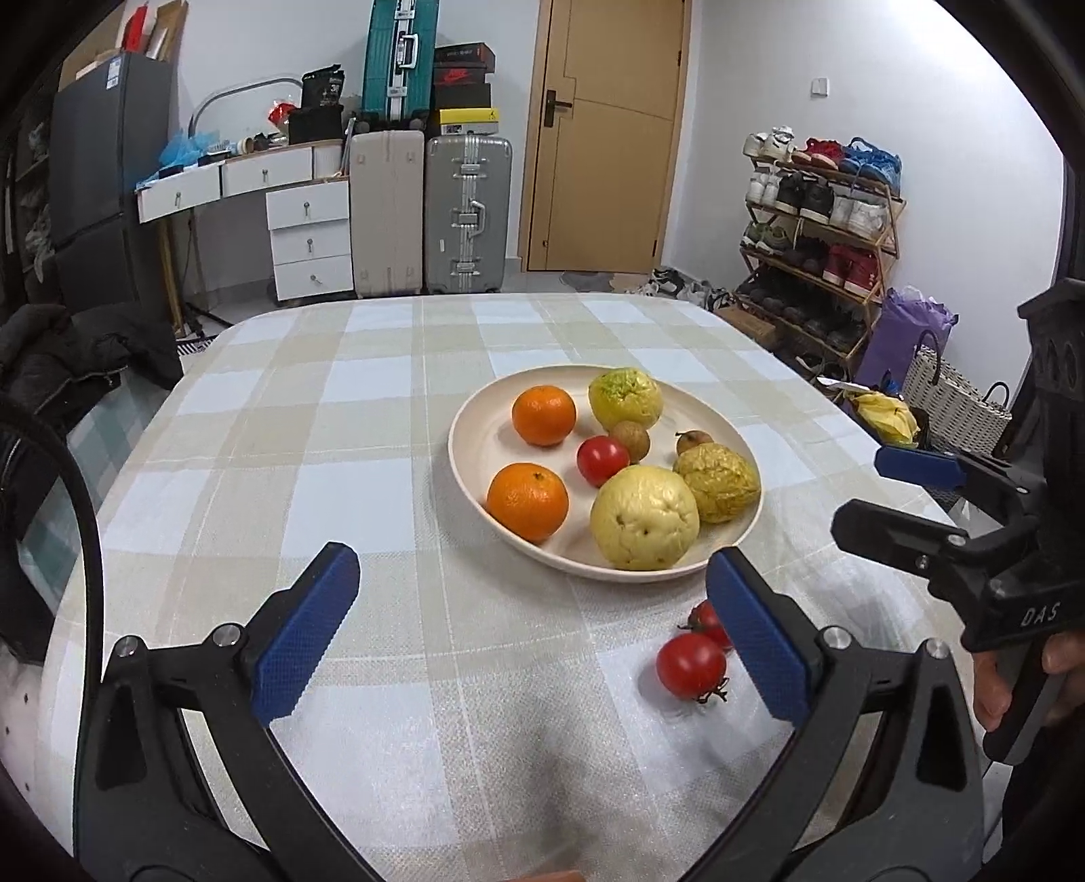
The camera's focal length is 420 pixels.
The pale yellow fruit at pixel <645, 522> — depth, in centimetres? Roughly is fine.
20 centimetres
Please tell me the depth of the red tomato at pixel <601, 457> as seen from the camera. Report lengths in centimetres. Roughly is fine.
27 centimetres
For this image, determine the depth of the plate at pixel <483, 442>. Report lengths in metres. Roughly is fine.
0.31 metres
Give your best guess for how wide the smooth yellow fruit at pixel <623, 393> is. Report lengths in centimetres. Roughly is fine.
6 centimetres
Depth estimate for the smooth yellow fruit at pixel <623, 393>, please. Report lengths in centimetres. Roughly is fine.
32 centimetres
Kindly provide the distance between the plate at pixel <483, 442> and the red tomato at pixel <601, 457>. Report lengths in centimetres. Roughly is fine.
9 centimetres
